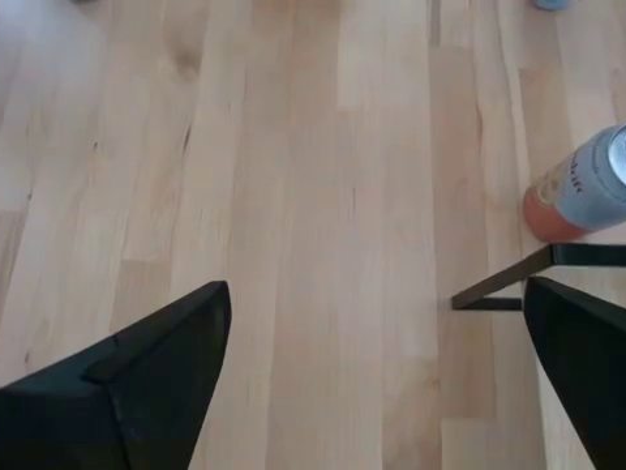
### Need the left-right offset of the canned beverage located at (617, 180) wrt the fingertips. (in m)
0.175 metres to the right

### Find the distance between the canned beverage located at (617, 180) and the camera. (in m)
roughly 0.279 metres

